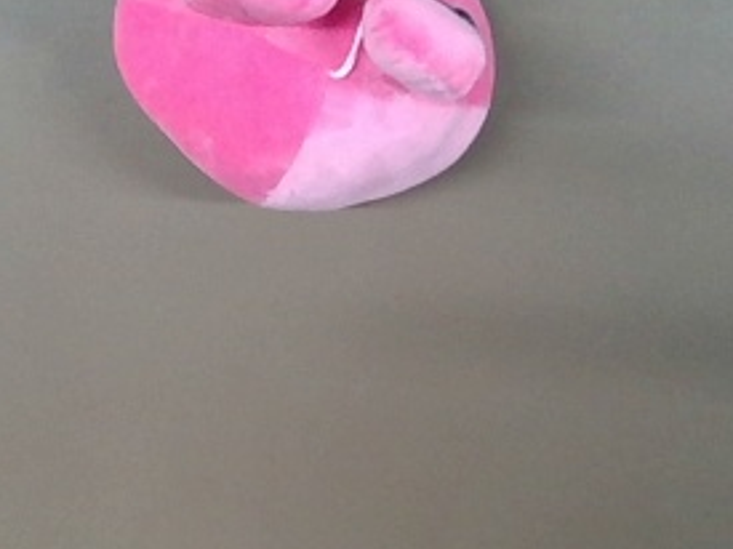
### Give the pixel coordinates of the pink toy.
305,54

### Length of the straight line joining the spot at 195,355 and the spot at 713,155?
32 centimeters

